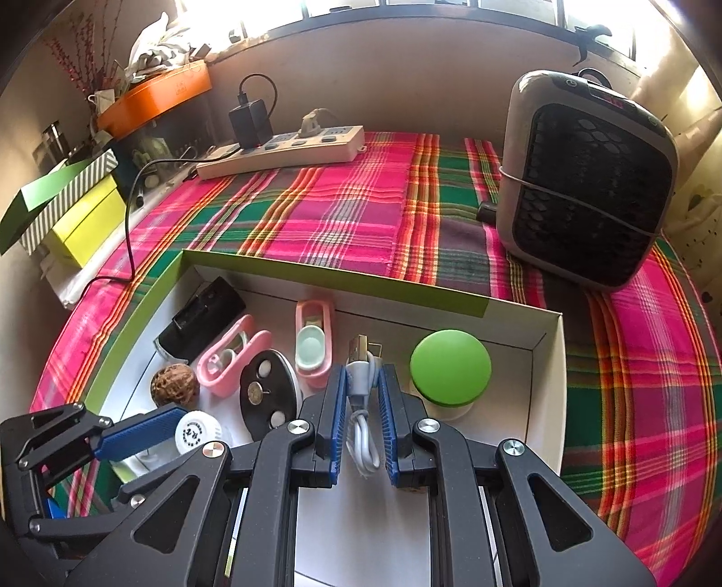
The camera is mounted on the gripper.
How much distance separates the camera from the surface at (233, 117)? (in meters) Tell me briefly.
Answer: The depth of the surface at (233, 117) is 0.29 meters.
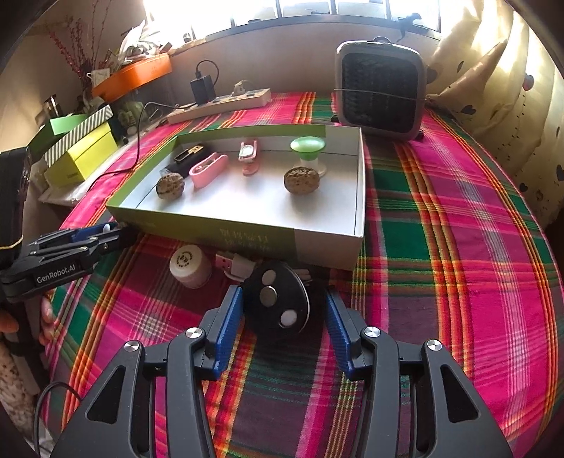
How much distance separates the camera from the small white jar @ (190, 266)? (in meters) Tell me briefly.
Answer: The depth of the small white jar @ (190, 266) is 0.13 meters.
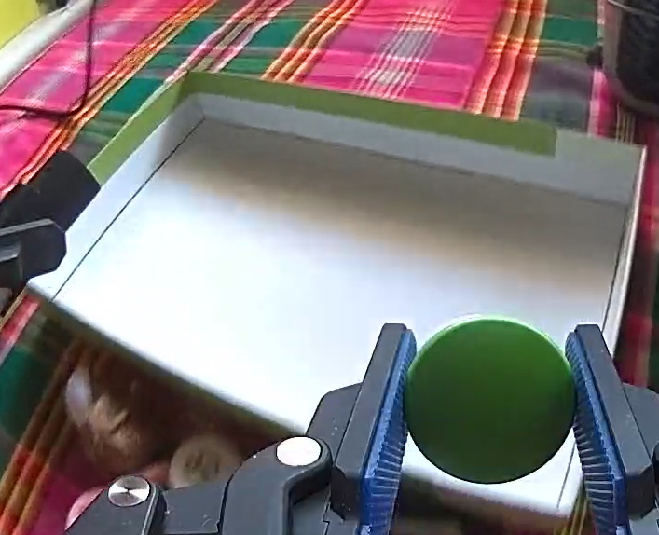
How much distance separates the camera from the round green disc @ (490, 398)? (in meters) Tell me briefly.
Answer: The depth of the round green disc @ (490, 398) is 0.10 meters.
